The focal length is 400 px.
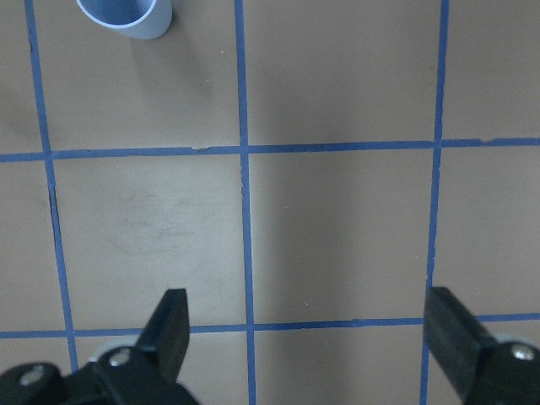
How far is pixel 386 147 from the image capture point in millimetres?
486

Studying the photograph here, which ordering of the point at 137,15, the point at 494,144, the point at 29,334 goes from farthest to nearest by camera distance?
the point at 29,334, the point at 494,144, the point at 137,15

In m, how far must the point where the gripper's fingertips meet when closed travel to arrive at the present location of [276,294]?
0.369

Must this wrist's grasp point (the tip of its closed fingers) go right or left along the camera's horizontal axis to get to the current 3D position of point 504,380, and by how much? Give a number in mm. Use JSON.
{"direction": "right", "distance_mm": 40}

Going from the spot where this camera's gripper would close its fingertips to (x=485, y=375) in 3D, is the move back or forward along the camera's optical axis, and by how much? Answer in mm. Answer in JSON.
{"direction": "back", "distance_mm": 67}

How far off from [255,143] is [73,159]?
0.727 ft

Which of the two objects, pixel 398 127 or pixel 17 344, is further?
pixel 17 344

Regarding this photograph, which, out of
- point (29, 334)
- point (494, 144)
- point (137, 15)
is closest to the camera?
point (137, 15)

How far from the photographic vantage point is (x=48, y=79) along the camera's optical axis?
0.462m

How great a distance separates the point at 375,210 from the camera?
0.500 meters

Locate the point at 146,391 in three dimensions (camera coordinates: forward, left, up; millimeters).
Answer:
(83, 27, -40)

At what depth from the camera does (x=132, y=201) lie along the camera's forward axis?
0.491 meters

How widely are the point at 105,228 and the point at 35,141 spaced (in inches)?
5.22

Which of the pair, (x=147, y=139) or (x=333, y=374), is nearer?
(x=147, y=139)

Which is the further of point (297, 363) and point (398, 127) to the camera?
point (297, 363)

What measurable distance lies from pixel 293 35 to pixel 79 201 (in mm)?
328

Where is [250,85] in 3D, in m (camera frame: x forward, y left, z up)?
(0.469, 0.032, 0.137)

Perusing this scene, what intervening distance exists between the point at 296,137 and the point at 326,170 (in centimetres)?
5.6

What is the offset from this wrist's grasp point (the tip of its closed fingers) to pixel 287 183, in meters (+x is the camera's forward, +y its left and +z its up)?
(0.332, -0.001, 0.061)

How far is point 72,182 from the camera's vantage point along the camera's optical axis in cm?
48.4

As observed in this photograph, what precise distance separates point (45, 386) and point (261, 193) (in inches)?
16.05

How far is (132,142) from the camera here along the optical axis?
0.477 meters

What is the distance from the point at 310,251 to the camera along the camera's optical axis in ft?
1.668

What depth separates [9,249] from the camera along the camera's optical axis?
1.633 ft

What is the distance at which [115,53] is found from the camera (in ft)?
1.505

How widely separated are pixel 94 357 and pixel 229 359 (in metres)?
0.182

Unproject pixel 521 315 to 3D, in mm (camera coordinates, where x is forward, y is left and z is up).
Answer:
(532, -330, -154)
